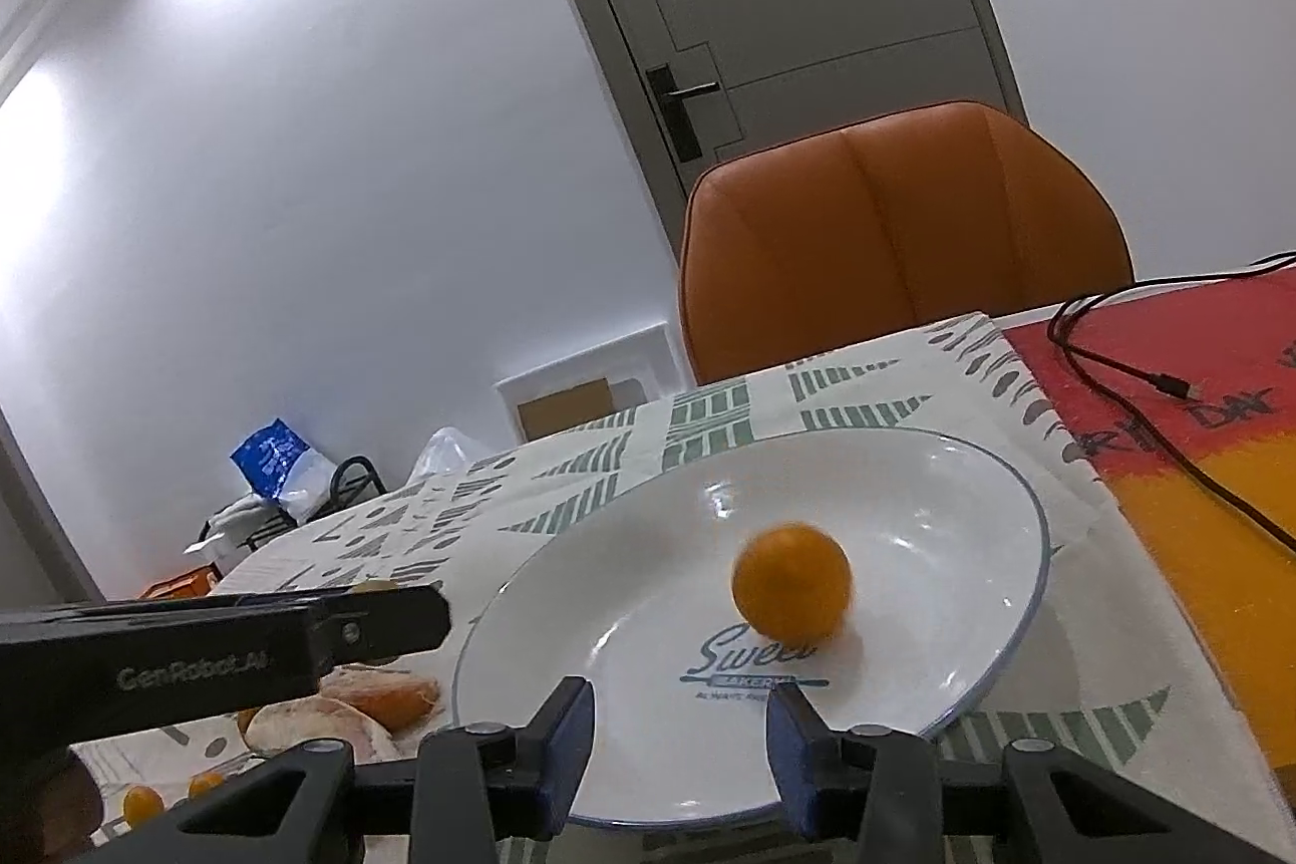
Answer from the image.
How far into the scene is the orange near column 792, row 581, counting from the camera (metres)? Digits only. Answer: 0.240
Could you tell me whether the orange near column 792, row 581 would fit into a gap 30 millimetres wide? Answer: No.
